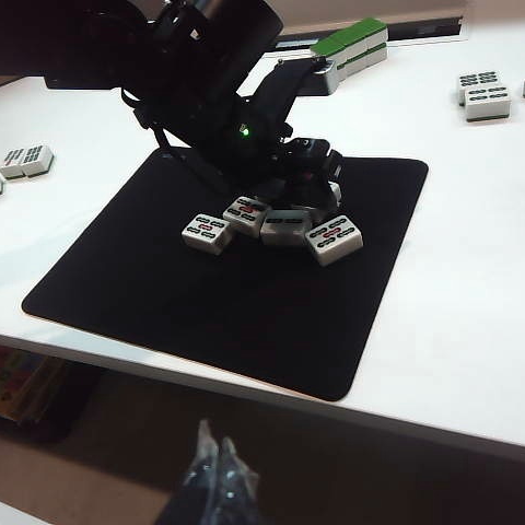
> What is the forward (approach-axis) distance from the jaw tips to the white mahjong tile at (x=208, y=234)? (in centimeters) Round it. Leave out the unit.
38
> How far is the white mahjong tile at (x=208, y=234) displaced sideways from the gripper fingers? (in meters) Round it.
left: 0.06
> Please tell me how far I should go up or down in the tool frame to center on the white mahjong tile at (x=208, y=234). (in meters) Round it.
down: 0.16
